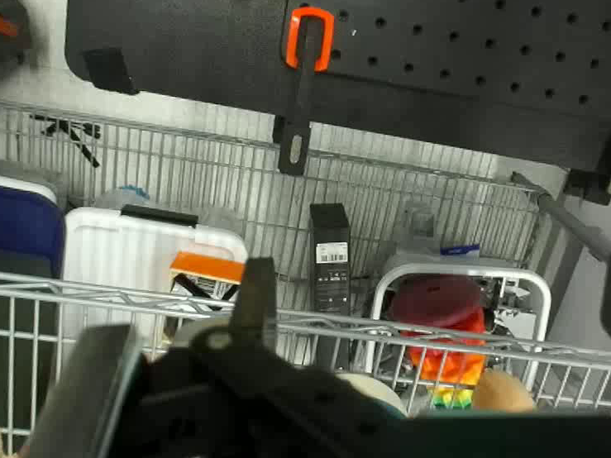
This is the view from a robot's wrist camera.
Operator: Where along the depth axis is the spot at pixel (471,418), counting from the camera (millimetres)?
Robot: Approx. 98mm.
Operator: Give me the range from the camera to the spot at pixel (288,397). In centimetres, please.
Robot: Approx. 9.3cm.
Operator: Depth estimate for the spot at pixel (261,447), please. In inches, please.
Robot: Approx. 3.9in.
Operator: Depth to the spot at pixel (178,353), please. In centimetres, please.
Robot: Approx. 12.2cm.
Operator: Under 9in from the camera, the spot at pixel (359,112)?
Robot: No.
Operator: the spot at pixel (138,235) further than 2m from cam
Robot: No.
